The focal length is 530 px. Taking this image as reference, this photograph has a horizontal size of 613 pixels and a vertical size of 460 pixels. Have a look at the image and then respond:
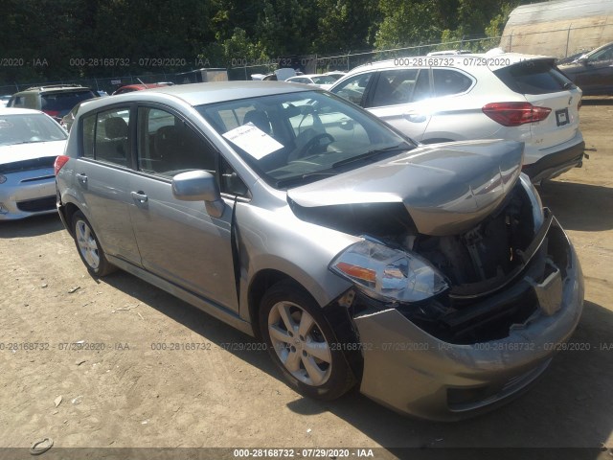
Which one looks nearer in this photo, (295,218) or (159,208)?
(295,218)

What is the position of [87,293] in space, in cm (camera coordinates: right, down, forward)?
(-209, 61, 508)

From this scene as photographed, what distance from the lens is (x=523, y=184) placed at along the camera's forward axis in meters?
3.61

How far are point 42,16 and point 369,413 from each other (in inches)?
1513

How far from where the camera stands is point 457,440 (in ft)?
9.03

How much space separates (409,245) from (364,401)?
98 centimetres

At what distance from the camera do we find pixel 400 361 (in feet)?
8.22

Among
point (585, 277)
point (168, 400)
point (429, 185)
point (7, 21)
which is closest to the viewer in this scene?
point (429, 185)

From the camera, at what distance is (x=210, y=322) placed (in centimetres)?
428

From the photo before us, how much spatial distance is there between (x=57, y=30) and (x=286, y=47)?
16.0 metres

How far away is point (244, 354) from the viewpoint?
3779 mm

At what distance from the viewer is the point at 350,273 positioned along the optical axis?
104 inches

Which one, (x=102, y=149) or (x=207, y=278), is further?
(x=102, y=149)

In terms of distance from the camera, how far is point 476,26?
31.5 metres

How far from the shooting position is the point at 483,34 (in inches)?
1203

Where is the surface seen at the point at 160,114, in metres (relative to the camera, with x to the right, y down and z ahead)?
(-1.07, -0.84, 3.89)

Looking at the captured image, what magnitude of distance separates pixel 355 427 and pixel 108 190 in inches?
110

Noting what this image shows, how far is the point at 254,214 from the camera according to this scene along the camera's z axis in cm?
315

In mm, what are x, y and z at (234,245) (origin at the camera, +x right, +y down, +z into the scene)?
(-442, 97, 3254)

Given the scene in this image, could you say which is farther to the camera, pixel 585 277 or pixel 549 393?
pixel 585 277

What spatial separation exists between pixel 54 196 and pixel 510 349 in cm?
698

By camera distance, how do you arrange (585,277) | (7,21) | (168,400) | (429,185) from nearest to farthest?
(429,185)
(168,400)
(585,277)
(7,21)

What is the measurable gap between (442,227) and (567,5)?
21.7 meters
